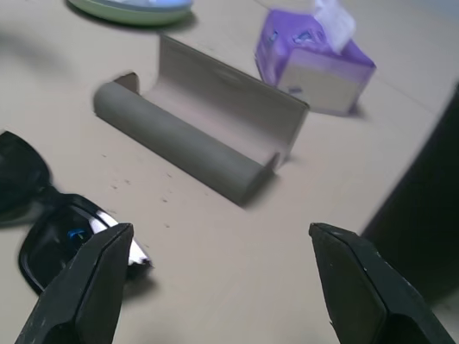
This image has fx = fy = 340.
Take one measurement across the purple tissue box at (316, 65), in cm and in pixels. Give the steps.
Actual size ≈ 13.8 cm
Edges: (261, 33), (362, 92)
Size in the image = √((362 - 261)² + (92 - 33)²) = 117 px
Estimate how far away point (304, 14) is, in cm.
39.5
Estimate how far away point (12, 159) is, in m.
0.206
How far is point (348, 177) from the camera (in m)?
0.299
